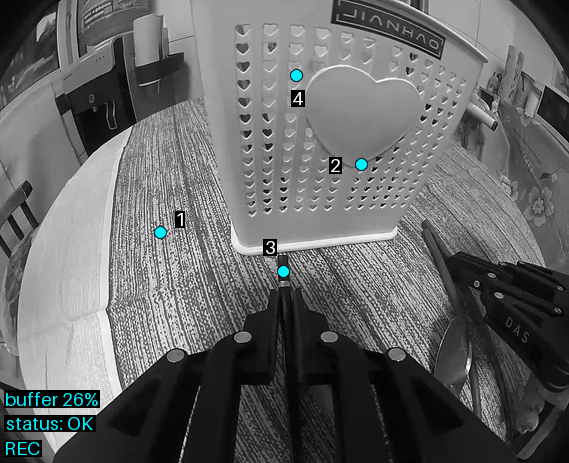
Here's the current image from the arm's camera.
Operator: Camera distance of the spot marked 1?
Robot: 15.6 cm
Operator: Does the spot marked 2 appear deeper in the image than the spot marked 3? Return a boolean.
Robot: false
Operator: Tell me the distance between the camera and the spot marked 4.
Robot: 6.1 cm
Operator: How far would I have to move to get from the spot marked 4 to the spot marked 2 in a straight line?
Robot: 5.4 cm
